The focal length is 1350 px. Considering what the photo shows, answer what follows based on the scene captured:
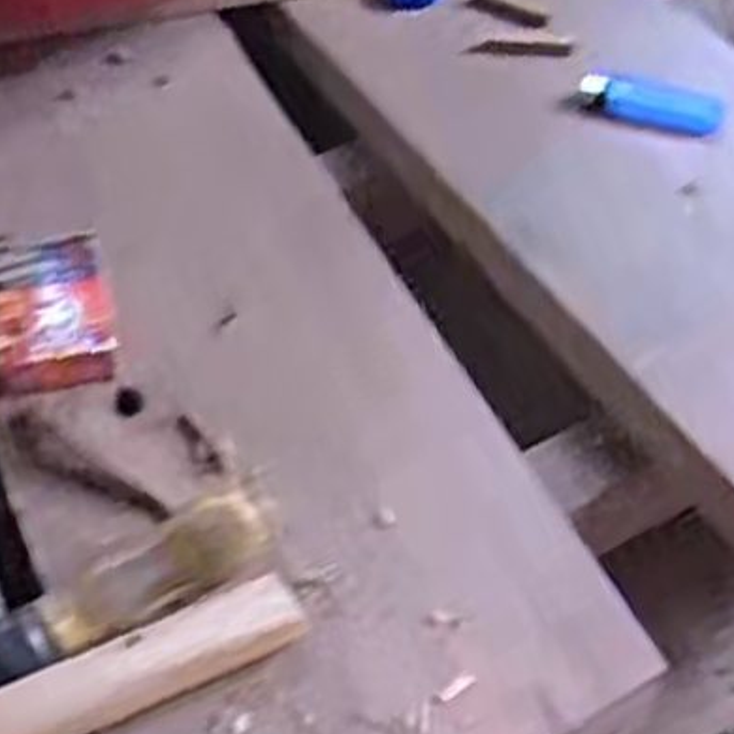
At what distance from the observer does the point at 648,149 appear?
76.2 cm

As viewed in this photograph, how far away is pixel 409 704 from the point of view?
0.51 meters

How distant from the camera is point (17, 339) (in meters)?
0.63

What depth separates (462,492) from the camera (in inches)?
22.84

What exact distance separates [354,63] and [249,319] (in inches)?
9.18

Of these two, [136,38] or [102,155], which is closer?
[102,155]

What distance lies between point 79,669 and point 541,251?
330 millimetres

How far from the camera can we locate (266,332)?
0.66m

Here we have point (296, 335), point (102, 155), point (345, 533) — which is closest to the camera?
point (345, 533)

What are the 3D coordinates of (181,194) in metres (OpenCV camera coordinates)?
(-0.097, -0.090, 0.722)

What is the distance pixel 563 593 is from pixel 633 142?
32.4 centimetres

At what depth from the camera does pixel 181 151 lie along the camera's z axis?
0.75 m

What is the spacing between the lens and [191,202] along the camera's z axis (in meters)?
0.72

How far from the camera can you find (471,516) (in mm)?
570

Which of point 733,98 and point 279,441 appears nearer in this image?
point 279,441

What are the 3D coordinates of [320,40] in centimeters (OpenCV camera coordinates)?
(-2.8, -19.9, 84.2)

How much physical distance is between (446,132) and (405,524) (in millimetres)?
282

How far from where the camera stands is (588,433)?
0.66 meters

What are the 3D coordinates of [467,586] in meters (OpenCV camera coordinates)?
(0.041, 0.089, 0.544)

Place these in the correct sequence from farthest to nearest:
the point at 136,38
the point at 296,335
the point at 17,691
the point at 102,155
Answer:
the point at 136,38
the point at 102,155
the point at 296,335
the point at 17,691

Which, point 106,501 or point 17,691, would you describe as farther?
point 106,501

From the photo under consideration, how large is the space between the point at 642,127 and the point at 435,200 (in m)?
0.13

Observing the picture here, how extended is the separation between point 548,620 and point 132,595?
16.3cm
